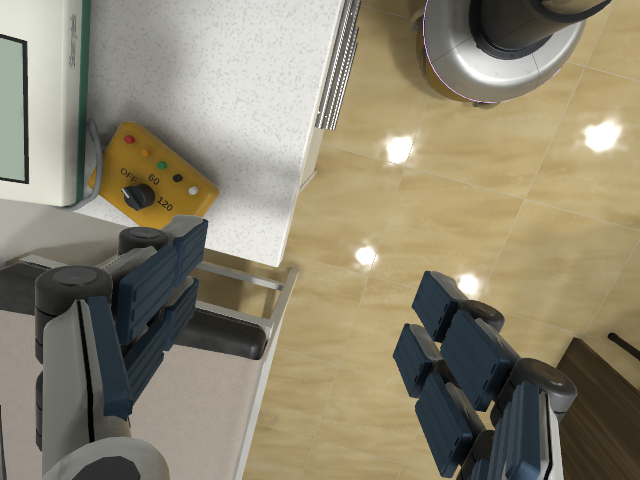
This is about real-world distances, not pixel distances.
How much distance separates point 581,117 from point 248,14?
49.84 inches

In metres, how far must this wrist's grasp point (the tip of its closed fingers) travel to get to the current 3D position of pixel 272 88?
0.288

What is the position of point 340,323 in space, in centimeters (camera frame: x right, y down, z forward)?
(8.8, 35.7, 146.9)

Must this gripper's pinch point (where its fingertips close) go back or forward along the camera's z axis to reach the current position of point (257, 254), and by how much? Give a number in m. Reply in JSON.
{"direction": "forward", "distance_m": 0.273}

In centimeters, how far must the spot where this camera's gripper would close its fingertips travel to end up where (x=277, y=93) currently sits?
28.5

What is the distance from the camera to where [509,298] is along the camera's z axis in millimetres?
1371

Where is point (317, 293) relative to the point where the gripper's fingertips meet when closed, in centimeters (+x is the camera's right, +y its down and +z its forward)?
(-0.5, 19.6, 129.0)

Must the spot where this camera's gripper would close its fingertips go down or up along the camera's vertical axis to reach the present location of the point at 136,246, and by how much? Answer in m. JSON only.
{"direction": "up", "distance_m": 0.026}

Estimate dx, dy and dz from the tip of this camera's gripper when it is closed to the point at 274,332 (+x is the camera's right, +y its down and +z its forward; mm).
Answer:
(-122, 230, 813)

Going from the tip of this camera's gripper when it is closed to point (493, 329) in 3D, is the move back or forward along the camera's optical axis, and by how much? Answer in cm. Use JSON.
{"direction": "back", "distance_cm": 3.0}

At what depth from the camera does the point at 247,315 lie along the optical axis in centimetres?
79.1

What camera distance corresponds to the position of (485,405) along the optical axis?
0.102 metres

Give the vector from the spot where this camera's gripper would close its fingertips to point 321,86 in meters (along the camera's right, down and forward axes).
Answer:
(0.007, -0.188, 0.213)

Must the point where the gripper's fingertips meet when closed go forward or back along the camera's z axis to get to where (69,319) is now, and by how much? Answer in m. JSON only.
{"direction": "back", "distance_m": 0.074}

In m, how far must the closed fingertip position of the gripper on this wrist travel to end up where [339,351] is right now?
1.444

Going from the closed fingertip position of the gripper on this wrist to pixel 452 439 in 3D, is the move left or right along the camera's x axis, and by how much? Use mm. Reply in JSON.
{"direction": "right", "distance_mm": 47}

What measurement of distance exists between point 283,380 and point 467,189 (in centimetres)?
113.9

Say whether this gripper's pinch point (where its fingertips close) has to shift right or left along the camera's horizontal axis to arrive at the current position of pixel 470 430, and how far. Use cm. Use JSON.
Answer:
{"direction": "right", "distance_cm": 5.5}

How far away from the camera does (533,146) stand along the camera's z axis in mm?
1197

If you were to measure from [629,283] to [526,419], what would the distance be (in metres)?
1.684
